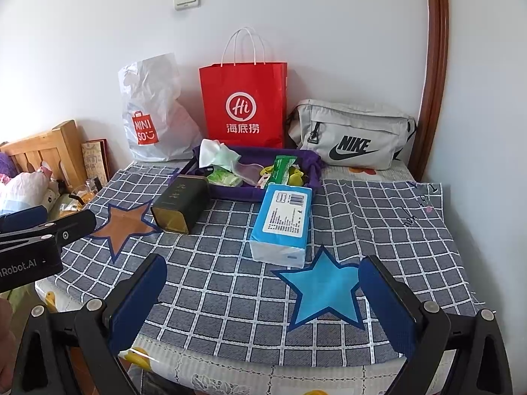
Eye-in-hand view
| object width the blue tissue pack (meters) | 0.088 |
| distance from camera to the grid-patterned sheet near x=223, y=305 (meters) | 0.318 |
| front-most of the white nike bag near x=362, y=134, the blue tissue pack | blue tissue pack |
